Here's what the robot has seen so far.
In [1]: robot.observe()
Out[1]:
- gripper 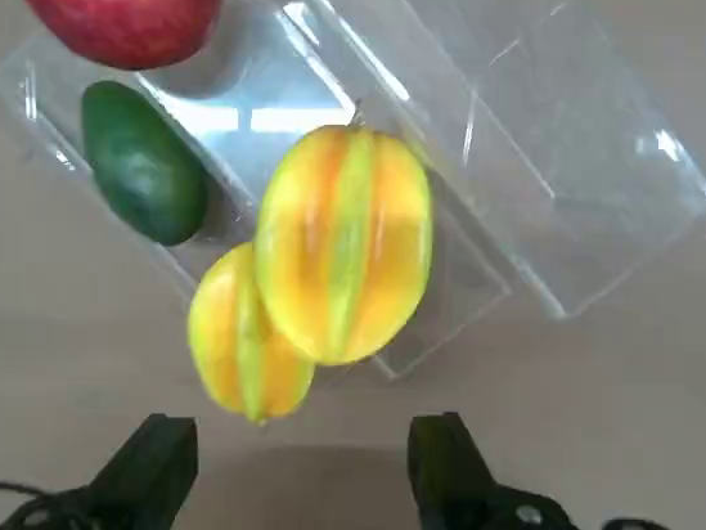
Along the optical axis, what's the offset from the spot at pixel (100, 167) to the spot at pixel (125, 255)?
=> approximately 9.0 cm
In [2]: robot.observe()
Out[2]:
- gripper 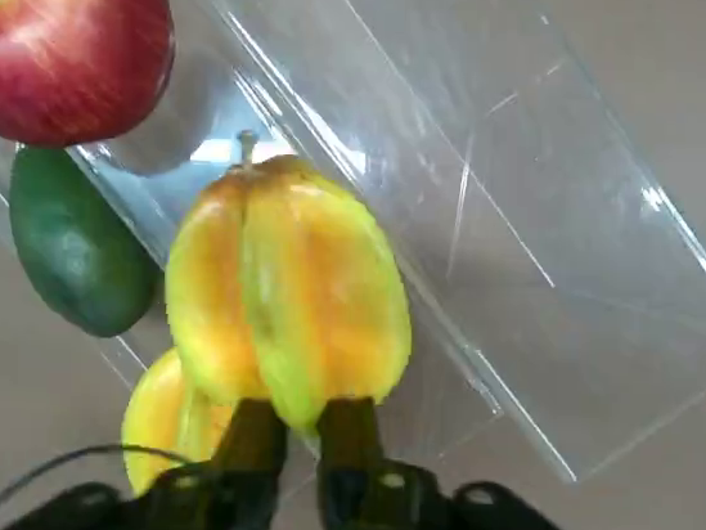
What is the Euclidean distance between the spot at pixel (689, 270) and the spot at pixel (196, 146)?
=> approximately 30.3 cm
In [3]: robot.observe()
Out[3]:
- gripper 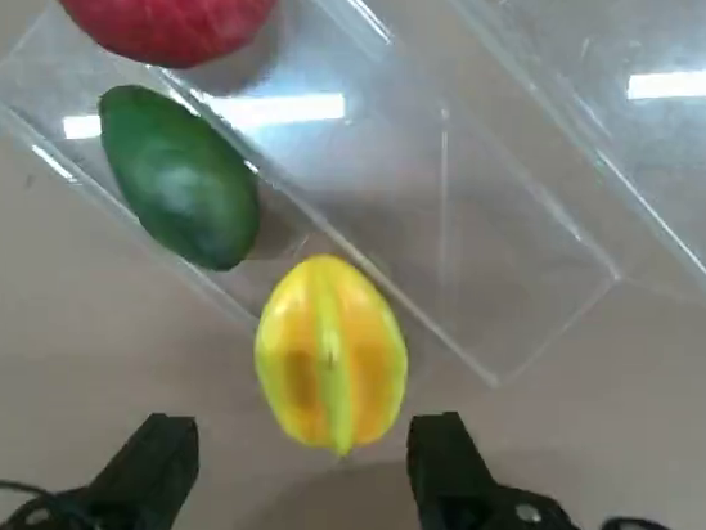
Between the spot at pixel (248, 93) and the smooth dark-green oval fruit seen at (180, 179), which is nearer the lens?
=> the smooth dark-green oval fruit seen at (180, 179)
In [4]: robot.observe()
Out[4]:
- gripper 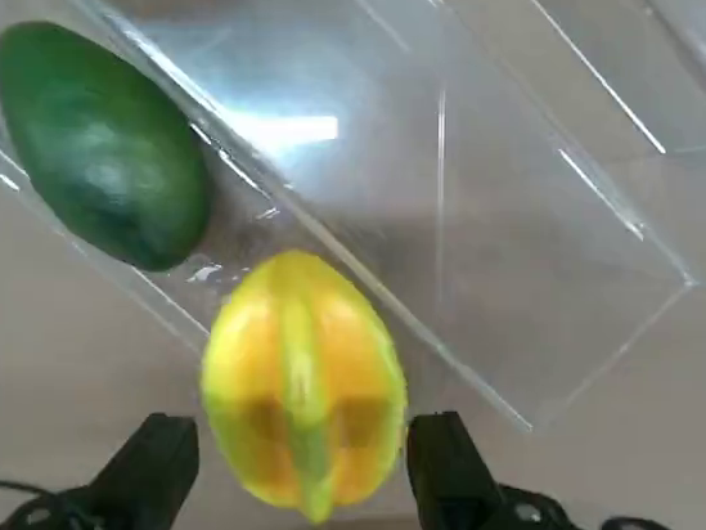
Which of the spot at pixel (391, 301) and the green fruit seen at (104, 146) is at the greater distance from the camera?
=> the spot at pixel (391, 301)
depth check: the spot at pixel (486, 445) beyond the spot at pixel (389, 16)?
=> yes
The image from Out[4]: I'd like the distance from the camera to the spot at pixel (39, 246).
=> approximately 23.6 cm
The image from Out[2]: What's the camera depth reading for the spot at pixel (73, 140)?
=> approximately 15.5 cm
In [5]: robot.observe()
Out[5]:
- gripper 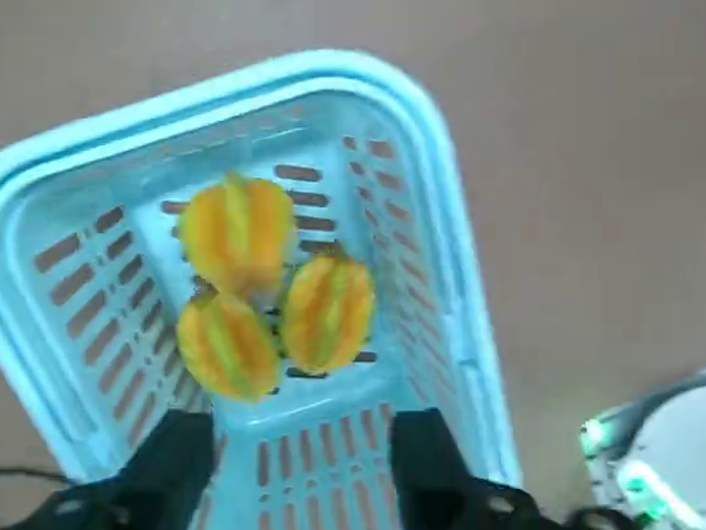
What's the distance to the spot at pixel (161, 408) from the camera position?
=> approximately 33.7 cm
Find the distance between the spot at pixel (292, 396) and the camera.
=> approximately 45.0 cm
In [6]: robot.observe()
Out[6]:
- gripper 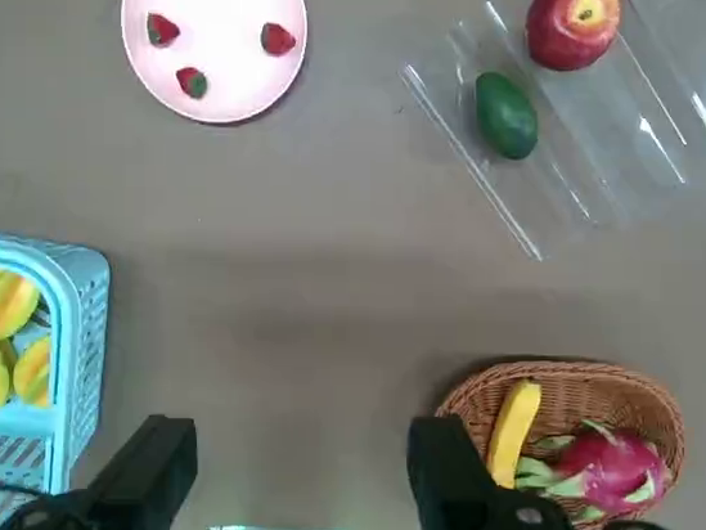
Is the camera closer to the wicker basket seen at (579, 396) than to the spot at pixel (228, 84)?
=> no
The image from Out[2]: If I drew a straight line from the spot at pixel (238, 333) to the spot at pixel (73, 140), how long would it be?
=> approximately 8.3 cm
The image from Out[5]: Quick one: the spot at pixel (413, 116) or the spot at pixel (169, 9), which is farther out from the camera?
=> the spot at pixel (169, 9)
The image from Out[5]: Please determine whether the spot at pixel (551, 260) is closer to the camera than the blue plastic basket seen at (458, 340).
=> no
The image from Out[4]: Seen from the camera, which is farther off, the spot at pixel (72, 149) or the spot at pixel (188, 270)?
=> the spot at pixel (188, 270)
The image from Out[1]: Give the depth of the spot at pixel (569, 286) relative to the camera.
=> approximately 21.6 cm
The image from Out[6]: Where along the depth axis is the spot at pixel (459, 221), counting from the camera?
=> approximately 62.3 cm
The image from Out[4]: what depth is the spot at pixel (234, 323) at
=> approximately 17.4 cm
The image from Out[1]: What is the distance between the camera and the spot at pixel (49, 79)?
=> approximately 32.1 cm
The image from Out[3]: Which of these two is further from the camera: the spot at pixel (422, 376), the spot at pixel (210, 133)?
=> the spot at pixel (422, 376)
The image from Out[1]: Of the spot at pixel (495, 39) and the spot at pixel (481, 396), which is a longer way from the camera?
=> the spot at pixel (481, 396)
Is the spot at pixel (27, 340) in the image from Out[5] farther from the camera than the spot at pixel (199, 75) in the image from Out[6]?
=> no
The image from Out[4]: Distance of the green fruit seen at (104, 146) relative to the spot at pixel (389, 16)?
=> approximately 14.6 cm
